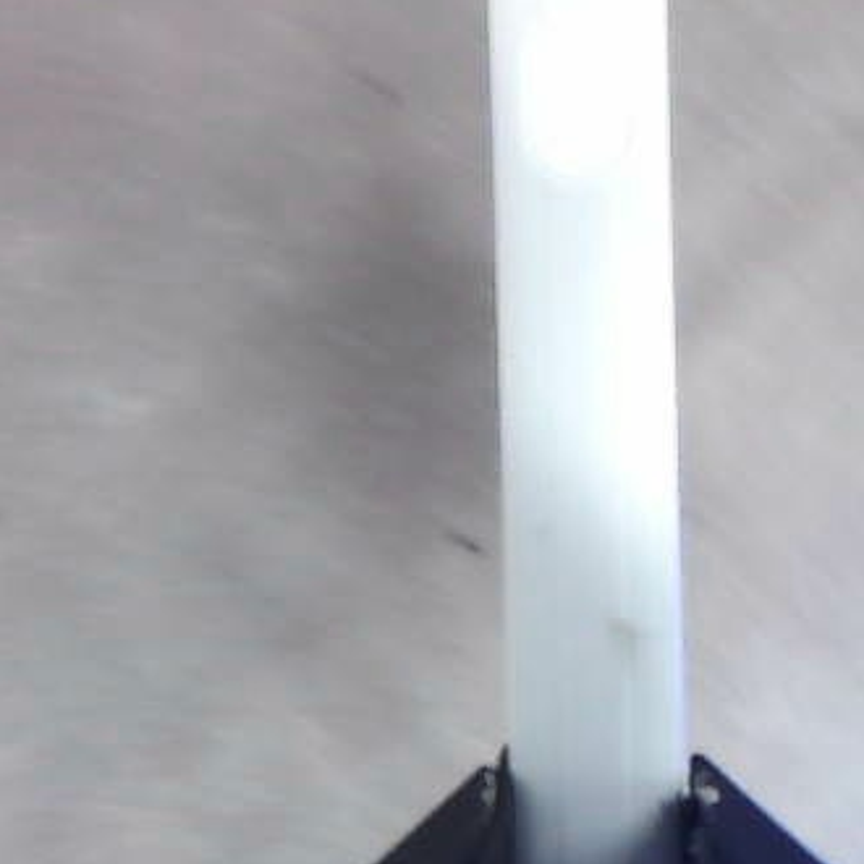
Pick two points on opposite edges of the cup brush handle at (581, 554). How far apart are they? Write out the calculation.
True size: about 1.7 cm
Edges: (504, 556), (679, 552)
Size in pixels = sqrt((679 - 504)^2 + (556 - 552)^2) = 175 px
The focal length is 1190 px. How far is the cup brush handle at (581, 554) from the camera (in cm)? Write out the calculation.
Depth = focal length * true size / size in pixels = 1190 * 1.7 / 175 = 11.6 cm
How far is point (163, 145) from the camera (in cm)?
30.8
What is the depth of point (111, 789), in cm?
28.9
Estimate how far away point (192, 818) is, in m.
0.286
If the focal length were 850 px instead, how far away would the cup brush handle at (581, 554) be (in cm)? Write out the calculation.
Depth = focal length * true size / size in pixels = 850 * 1.7 / 175 = 8.3 cm
